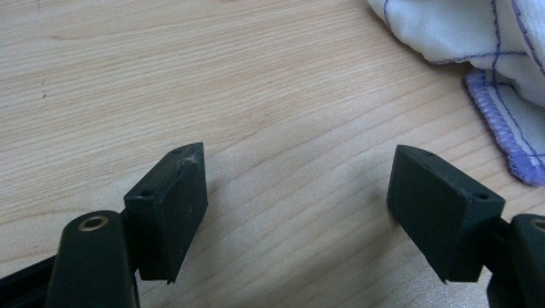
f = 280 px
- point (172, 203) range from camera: 6.7 centimetres.
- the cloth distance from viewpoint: 11.5 centimetres.
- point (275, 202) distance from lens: 10.4 centimetres.
